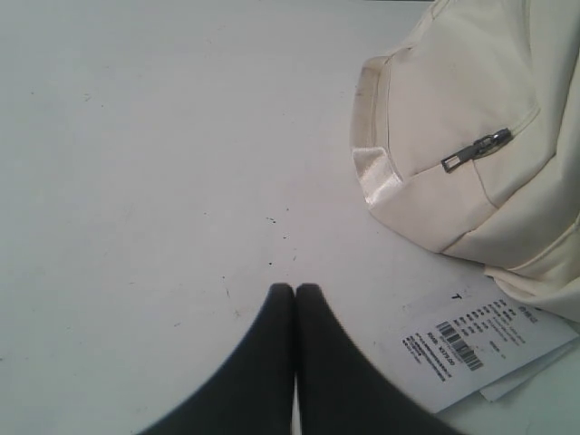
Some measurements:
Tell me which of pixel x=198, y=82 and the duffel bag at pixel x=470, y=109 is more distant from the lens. Pixel x=198, y=82
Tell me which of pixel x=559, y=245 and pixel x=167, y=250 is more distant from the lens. Pixel x=167, y=250
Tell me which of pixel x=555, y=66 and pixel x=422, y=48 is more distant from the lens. Pixel x=422, y=48
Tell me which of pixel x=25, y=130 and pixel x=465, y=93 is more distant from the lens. Pixel x=25, y=130
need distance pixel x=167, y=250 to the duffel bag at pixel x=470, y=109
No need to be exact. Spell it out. Fifteen centimetres
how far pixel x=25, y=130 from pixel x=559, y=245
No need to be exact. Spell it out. Thirty centimetres
